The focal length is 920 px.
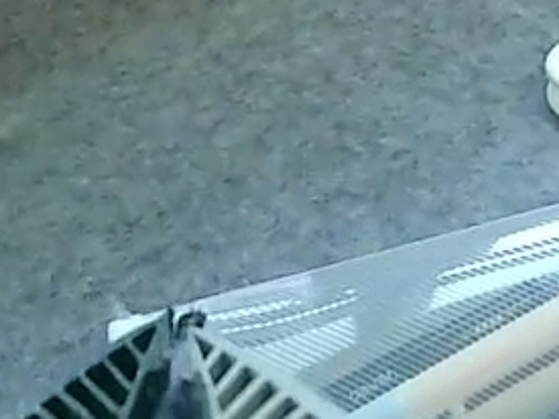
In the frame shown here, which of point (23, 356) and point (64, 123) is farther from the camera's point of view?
point (64, 123)

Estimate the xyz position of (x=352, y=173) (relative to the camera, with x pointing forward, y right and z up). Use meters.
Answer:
(0.349, 0.028, 0.013)

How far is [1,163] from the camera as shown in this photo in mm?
376

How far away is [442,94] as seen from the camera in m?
0.377

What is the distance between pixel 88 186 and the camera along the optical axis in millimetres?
360

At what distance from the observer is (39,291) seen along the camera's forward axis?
12.73 inches

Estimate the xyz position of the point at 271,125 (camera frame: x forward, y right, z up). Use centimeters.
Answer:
(37.5, -0.3, 3.5)

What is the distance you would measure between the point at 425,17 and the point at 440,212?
12.3cm

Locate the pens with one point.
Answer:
[525, 330]

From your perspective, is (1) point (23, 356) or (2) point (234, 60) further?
(2) point (234, 60)

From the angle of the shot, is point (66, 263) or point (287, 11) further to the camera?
point (287, 11)

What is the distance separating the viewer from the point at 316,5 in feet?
1.429

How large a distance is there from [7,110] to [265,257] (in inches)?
6.02

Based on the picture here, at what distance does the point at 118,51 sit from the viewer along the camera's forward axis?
424 millimetres

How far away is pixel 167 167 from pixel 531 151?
0.138 m

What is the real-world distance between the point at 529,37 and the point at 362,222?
0.126 metres

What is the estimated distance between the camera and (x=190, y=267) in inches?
12.75

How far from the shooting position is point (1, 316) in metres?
0.317
